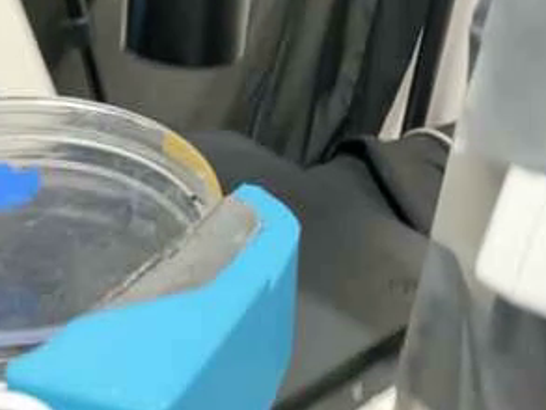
In this picture, how far from the camera is the spot at [410, 81] (centimeters)?
Answer:
126.8 centimetres
Give me the depth of the spot at [425, 189]. Measure in centimeters.
Answer:
84.2 centimetres
Of the spot at [345, 293] and the spot at [328, 60], which one is farther from the camera?
Answer:
The spot at [328, 60]
